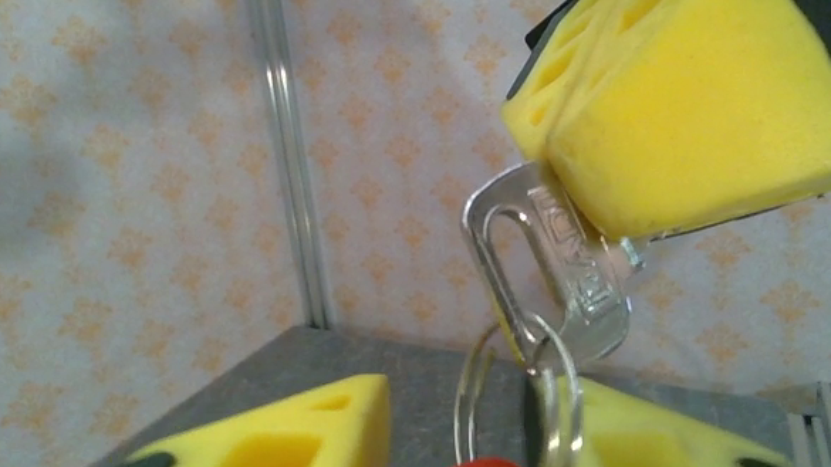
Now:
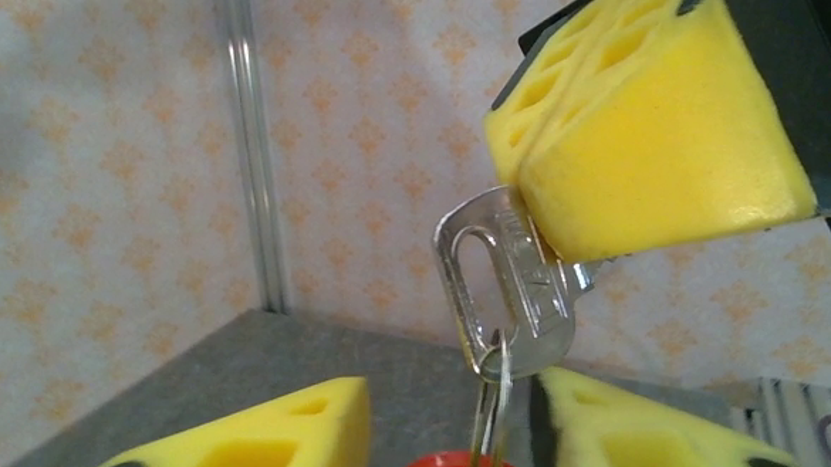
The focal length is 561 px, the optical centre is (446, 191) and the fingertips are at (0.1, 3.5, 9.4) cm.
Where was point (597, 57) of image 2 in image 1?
[616, 22]
